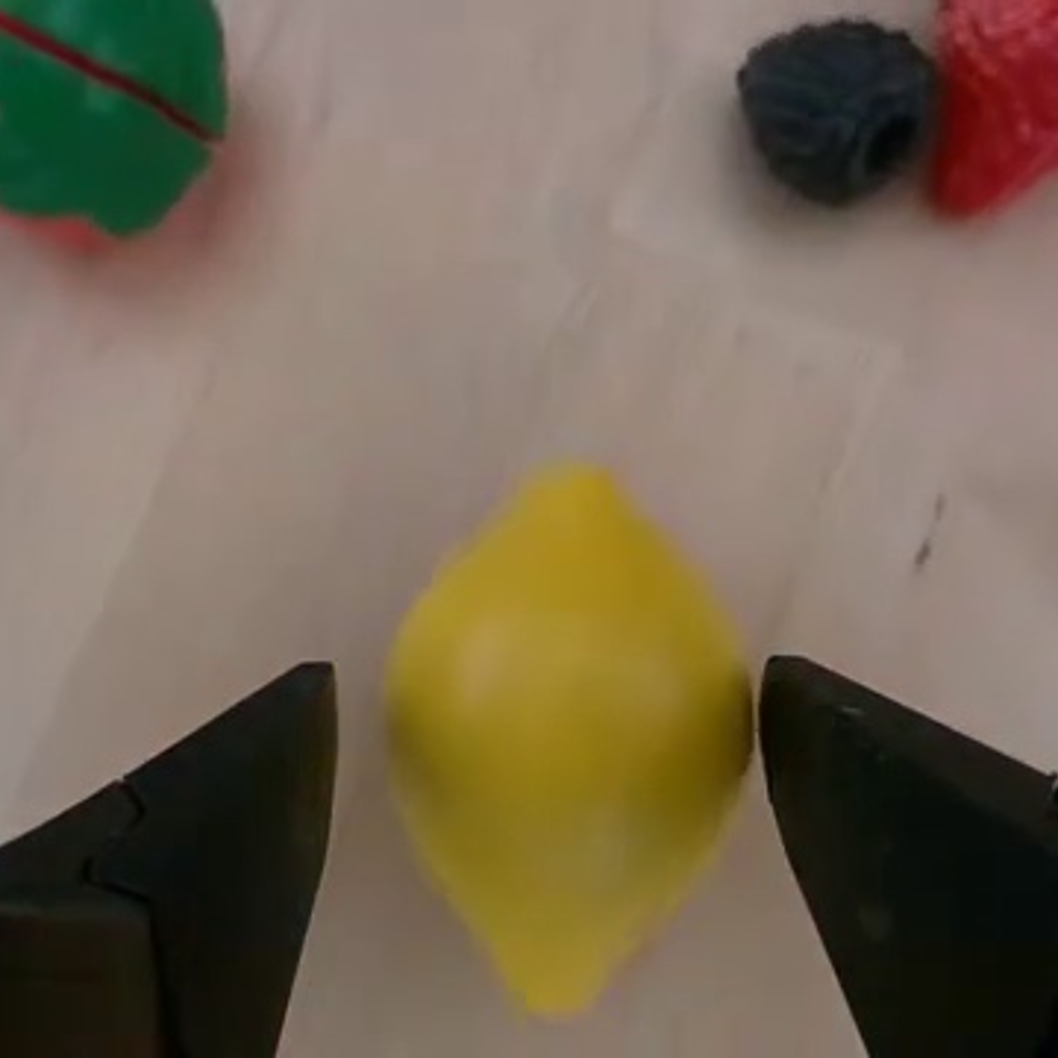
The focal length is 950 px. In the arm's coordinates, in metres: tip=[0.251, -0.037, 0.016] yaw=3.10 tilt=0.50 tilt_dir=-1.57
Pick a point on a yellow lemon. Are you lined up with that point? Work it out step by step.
Yellow lemon: pixel (571, 724)
Where the gripper would land: (529, 704)
Gap right in the picture ≈ 0.004 m
Gap up in the picture ≈ -0.003 m
Picture right, in the arm's axes = (cos(yaw), sin(yaw)) = (cos(3.10), sin(3.10)) = (-0.999, 0.042)
Picture up, in the arm's axes = (-sin(yaw), cos(yaw)) = (-0.042, -0.999)
Move = gap right · picture right + gap up · picture up = 0.004 · (-0.999, 0.042) + (-0.003) · (-0.042, -0.999) = (-0.004, 0.003) m
Goal = tip + move = (0.251, -0.037) + (-0.004, 0.003) = (0.247, -0.034) m
Distance to move = √((-0.004)² + 0.003²) = 0.005 m
Lined up (within 0.02 m)? 0.005 < 0.02, so yes
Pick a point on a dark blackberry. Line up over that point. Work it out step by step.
Dark blackberry: pixel (841, 110)
Where the gripper would land: (529, 704)
Gap right in the picture ≈ 0.044 m
Gap up in the picture ≈ 0.079 m
Picture right, in the arm's axes = (cos(yaw), sin(yaw)) = (cos(3.10), sin(3.10)) = (-0.999, 0.042)
Picture up, in the arm's axes = (-sin(yaw), cos(yaw)) = (-0.042, -0.999)
Move = gap right · picture right + gap up · picture up = 0.044 · (-0.999, 0.042) + 0.079 · (-0.042, -0.999) = (-0.047, -0.077) m
Goal = tip + move = (0.251, -0.037) + (-0.047, -0.077) = (0.204, -0.114) m
Distance to move = √((-0.047)² + (-0.077)²) = 0.090 m
Lined up before moving (within 0.02 m)? 0.090 ≥ 0.02, so no
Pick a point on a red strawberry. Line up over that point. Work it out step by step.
Red strawberry: pixel (1056, 92)
Where the gripper would land: (529, 704)
Gap right in the picture ≈ 0.069 m
Gap up in the picture ≈ 0.077 m
Picture right, in the arm's axes = (cos(yaw), sin(yaw)) = (cos(3.10), sin(3.10)) = (-0.999, 0.042)
Picture up, in the arm's axes = (-sin(yaw), cos(yaw)) = (-0.042, -0.999)
Move = gap right · picture right + gap up · picture up = 0.069 · (-0.999, 0.042) + 0.077 · (-0.042, -0.999) = (-0.072, -0.074) m
Goal = tip + move = (0.251, -0.037) + (-0.072, -0.074) = (0.179, -0.111) m
Distance to move = √((-0.072)² + (-0.074)²) = 0.103 m
Lined up before moving (within 0.02 m)? 0.103 ≥ 0.02, so no
